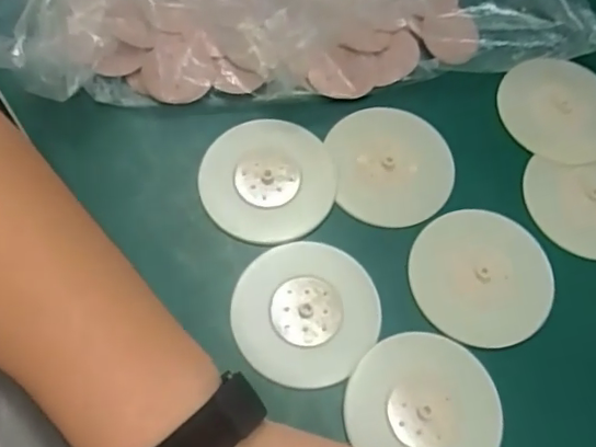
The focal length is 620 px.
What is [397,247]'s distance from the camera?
383 mm

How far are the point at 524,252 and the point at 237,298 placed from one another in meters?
0.18

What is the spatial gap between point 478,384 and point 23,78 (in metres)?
0.33

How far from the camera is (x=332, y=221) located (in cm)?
38.8

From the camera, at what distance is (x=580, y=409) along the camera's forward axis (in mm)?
407

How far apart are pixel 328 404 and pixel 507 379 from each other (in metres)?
0.14

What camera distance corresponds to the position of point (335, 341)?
0.36 meters

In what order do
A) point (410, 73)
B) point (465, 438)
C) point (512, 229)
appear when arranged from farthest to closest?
point (410, 73), point (512, 229), point (465, 438)

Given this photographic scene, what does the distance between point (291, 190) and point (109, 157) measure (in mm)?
118

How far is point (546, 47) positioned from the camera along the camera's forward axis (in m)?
0.41

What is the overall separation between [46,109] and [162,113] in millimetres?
72

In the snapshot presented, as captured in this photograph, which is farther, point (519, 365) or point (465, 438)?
point (519, 365)

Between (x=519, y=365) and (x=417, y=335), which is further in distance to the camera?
(x=519, y=365)

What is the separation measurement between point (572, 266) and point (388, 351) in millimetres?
134

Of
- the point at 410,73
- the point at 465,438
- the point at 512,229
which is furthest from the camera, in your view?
the point at 410,73

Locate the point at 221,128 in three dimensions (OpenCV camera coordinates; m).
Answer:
(-0.050, -0.063, 0.409)

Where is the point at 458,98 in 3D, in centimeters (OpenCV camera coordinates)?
(10.9, -8.6, 42.2)

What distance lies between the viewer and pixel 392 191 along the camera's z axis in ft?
1.30

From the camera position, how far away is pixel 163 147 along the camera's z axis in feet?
1.32

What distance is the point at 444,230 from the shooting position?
1.269 ft

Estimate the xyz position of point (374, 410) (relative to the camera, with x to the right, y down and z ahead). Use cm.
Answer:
(4.2, 10.3, 34.1)

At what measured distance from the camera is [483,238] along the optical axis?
0.38 meters
